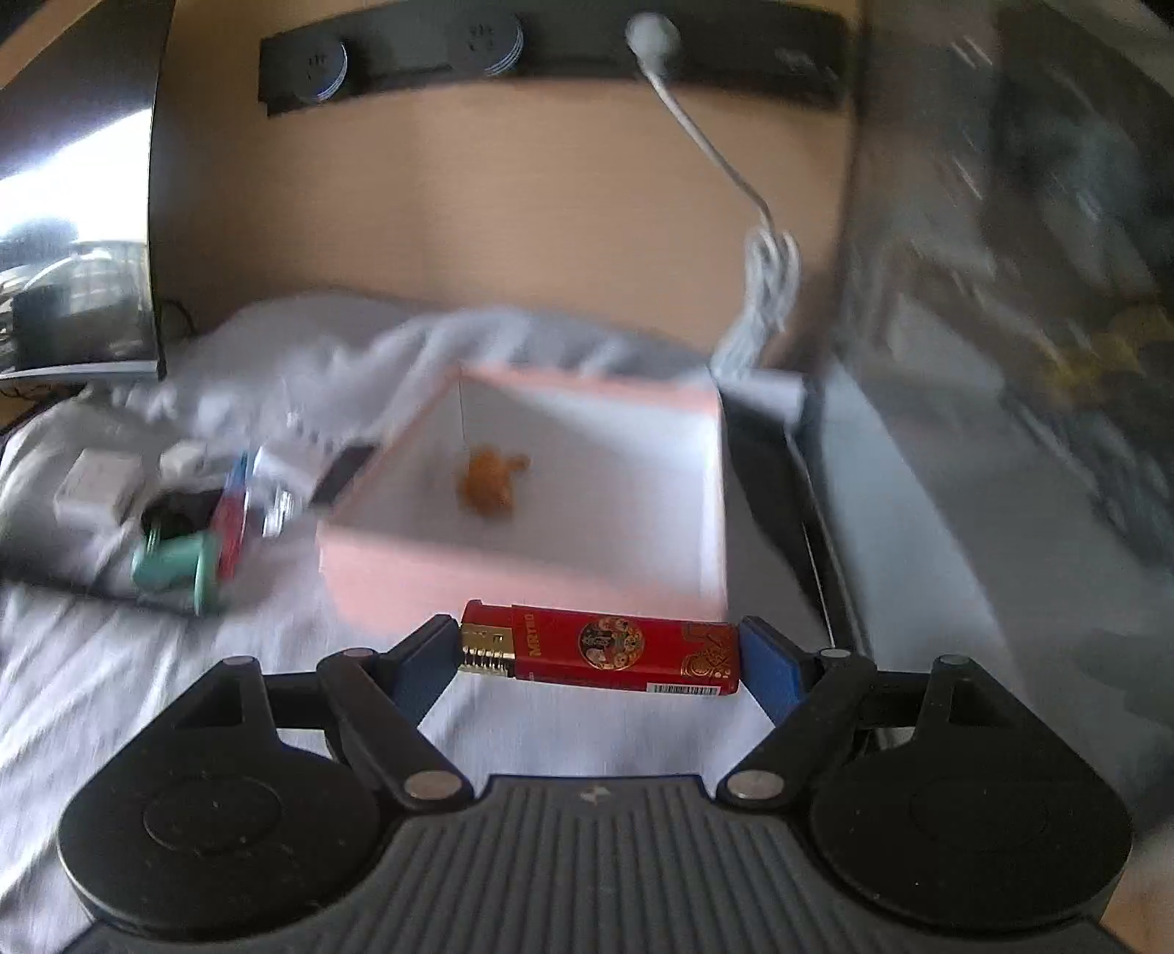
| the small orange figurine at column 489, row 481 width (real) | 3.7 centimeters |
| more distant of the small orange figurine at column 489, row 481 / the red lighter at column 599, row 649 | The small orange figurine |
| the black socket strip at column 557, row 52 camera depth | 29.7 centimeters |
